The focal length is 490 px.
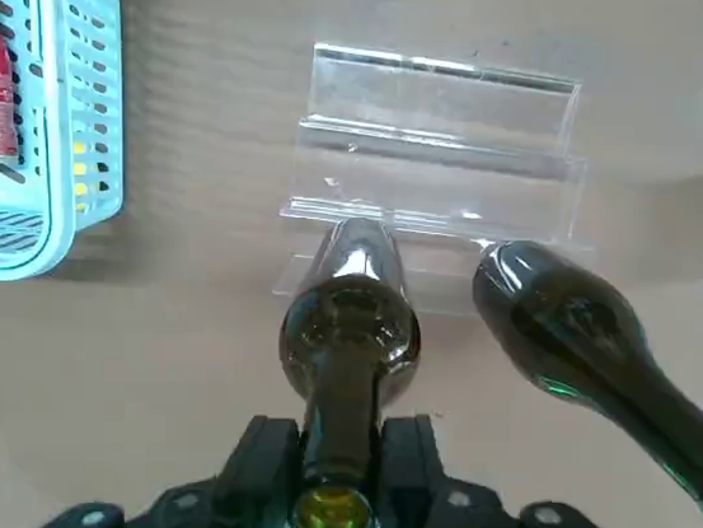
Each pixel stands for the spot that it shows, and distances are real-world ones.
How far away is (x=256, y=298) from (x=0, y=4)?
0.41 m

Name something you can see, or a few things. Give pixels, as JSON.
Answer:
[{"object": "basket", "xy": [81, 126]}]

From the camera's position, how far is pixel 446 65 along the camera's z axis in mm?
545

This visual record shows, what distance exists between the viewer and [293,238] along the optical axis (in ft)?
1.93

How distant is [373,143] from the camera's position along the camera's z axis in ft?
1.85

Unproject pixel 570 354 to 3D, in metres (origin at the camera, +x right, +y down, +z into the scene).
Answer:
(0.125, 0.051, 0.272)

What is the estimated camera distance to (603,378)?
248 millimetres

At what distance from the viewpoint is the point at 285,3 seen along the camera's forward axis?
0.54m

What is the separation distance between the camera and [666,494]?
651mm

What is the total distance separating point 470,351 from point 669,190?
0.30m

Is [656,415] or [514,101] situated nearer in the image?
[656,415]

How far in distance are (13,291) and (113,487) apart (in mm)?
289

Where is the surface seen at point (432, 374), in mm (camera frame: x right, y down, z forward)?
(104, 142, 621)

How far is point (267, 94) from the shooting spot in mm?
556

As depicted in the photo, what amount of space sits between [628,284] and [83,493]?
0.77 meters

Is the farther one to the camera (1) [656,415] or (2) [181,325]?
(2) [181,325]

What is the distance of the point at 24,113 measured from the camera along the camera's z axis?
0.57 m

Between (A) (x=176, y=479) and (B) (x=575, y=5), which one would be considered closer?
(B) (x=575, y=5)
